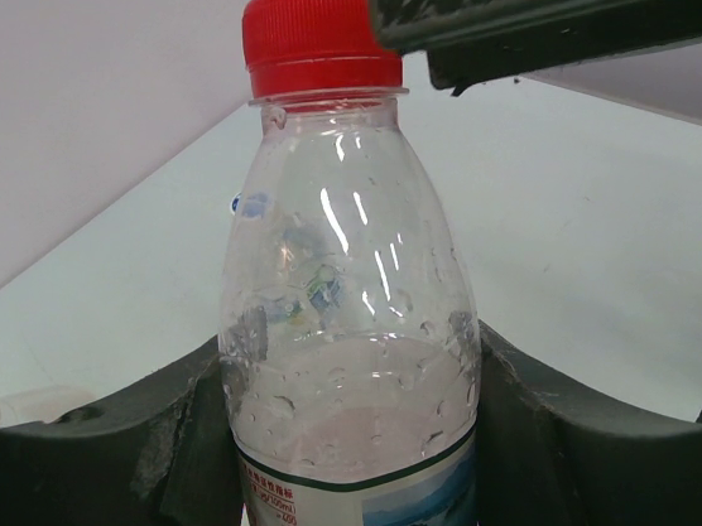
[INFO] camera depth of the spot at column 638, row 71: 0.628 meters
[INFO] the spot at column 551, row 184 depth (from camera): 0.546 meters
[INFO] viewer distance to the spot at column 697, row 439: 0.041 meters
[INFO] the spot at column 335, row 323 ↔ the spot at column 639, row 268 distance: 0.464 meters
